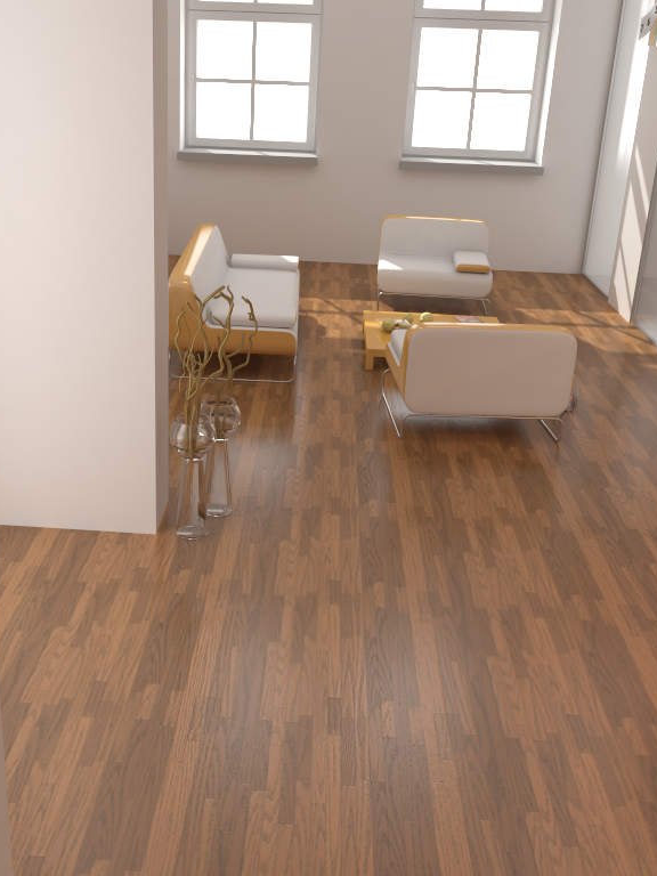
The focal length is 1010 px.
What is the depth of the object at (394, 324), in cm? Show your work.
Edges: (382, 329), (411, 321)
Physical span ≈ 21.0 cm
Span in pixels = sqrt((411 - 382)^2 + (329 - 321)^2) = 30 px
Depth = focal length * physical span / span in pixels = 1010 * 21.0 / 30 = 707.0 cm
